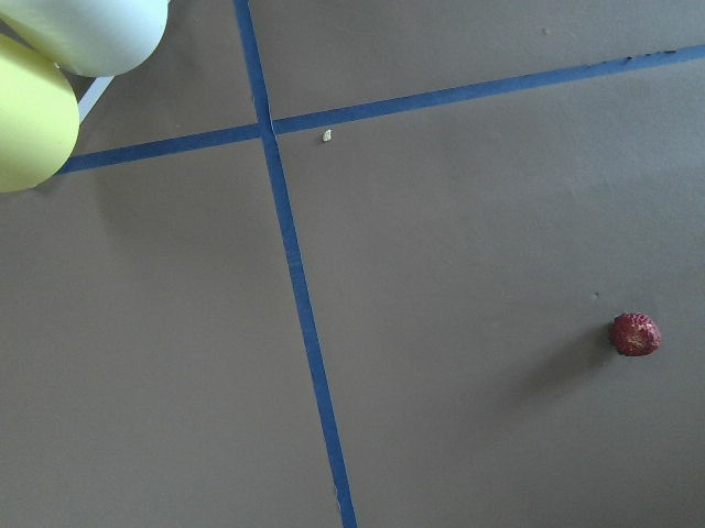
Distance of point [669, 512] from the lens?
Point [669, 512] sits about 14.8 inches away.
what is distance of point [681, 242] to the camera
Roughly 14.7 inches from the viewpoint.
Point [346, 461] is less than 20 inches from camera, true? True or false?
True.
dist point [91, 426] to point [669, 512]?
Close to 16.3 inches.
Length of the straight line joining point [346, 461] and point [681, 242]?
~11.3 inches
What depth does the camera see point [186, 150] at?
Roughly 13.4 inches.
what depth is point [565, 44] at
Looks like 14.2 inches.
